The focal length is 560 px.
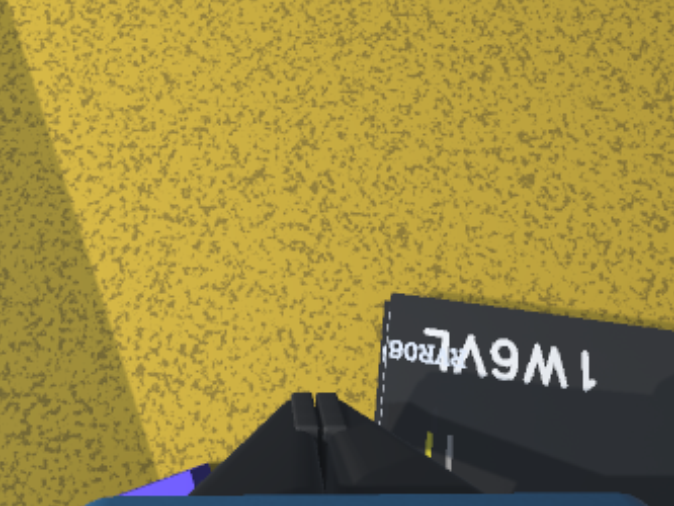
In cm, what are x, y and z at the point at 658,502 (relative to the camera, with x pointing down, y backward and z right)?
(6.4, -15.4, 8.2)

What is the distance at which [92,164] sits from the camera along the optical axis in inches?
6.97

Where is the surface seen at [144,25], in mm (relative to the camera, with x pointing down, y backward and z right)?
(-81, -196, -69)

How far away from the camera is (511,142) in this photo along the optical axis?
196 millimetres

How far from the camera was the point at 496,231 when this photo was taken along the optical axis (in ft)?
0.61

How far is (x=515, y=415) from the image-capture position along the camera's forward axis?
157 mm

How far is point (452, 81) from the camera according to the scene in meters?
0.20

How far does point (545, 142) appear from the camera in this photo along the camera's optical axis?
0.649 feet

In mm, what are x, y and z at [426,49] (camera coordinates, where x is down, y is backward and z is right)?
(-71, -204, 30)

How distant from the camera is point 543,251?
18.5 centimetres

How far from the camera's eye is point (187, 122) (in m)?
0.19

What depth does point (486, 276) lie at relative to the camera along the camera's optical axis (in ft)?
0.59
